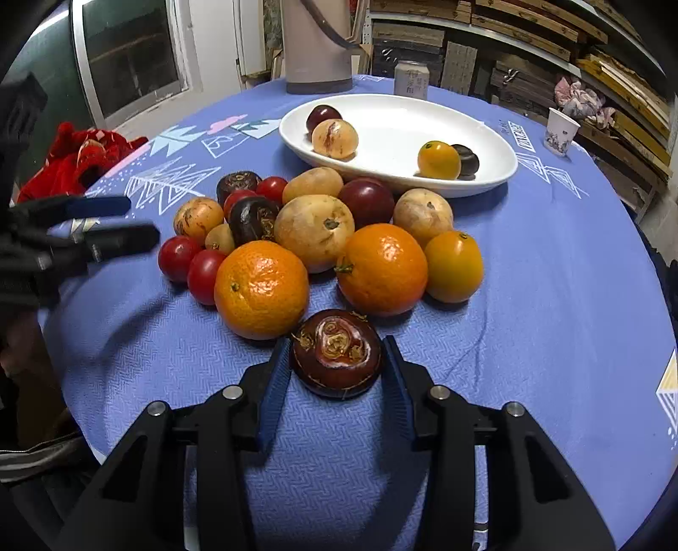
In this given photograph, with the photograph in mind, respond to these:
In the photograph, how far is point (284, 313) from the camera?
10.8 centimetres

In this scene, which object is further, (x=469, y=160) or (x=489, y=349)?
(x=469, y=160)

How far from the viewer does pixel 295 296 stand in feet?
0.358

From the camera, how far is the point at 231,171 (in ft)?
0.808

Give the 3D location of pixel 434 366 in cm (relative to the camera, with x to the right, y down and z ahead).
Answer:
(5.0, 4.4, 11.9)

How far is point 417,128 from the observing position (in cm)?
29.4

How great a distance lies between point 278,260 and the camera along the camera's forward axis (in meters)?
0.112

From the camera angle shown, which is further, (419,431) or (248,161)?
(248,161)

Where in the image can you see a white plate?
[500,170]

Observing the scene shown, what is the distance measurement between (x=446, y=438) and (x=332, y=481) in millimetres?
62

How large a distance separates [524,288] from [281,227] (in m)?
0.163

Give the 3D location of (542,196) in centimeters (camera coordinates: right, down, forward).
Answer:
(23.9, -9.5, 21.8)

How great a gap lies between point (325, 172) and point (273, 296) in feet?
0.318

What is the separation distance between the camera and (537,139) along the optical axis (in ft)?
1.156

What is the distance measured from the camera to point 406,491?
8.1cm

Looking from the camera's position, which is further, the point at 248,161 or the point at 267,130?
the point at 267,130

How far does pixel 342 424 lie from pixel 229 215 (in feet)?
0.427

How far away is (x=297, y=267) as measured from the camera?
0.114 m
